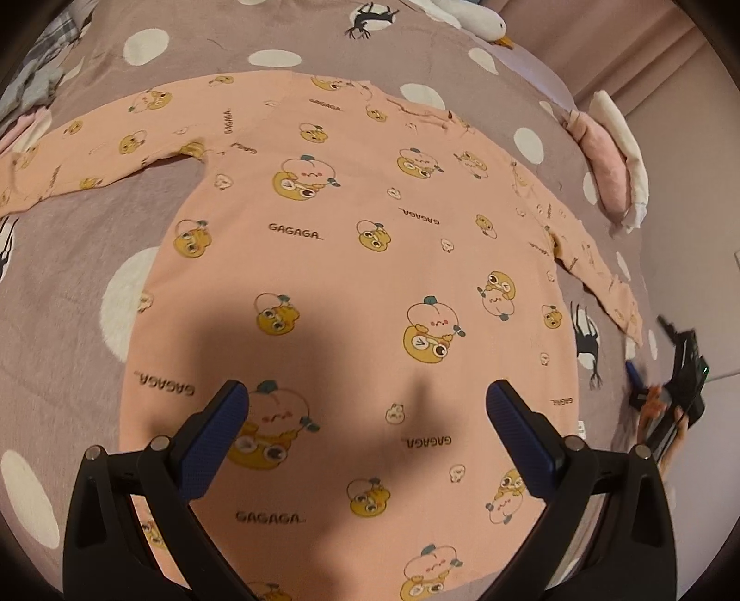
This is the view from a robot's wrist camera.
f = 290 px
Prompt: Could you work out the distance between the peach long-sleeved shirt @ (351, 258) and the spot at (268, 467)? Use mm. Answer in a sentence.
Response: The real-world distance between the peach long-sleeved shirt @ (351, 258) and the spot at (268, 467) is approximately 131 millimeters.

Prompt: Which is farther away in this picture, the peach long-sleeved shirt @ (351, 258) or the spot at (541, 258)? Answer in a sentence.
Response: Of the peach long-sleeved shirt @ (351, 258) and the spot at (541, 258), the one with the larger depth is the spot at (541, 258).

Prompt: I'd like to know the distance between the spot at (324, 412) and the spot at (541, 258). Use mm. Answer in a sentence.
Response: The spot at (541, 258) lies at a distance from the spot at (324, 412) of about 264 millimeters.

